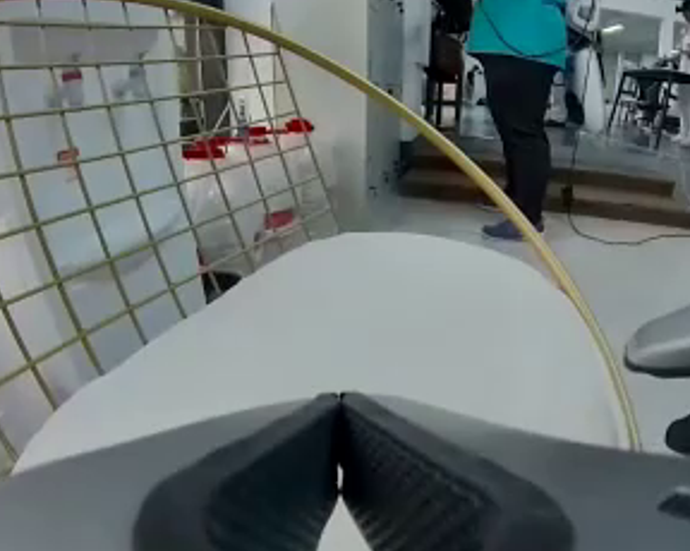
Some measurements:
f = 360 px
Checking: how far is the surface at <73, 46> from my camera right now? Measure in m. Answer: 0.30
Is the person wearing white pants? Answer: No, the person's pants are dark.
How far does the surface at <406, 17> sit from the teal shirt at <523, 10>? Measure in m. Answer: 0.90
I'd like the distance from the camera to the surface at <669, 195>. Measure in m. Answer: 1.80
Need depth of the teal shirt at <523, 10> from the camera. Measure in m. Answer: 1.08
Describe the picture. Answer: A gripper's closed dark fingers point at a white surface beside a gold wire grid, with red-topped white containers and a standing person in the background.
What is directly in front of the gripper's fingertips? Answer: A smooth white surface
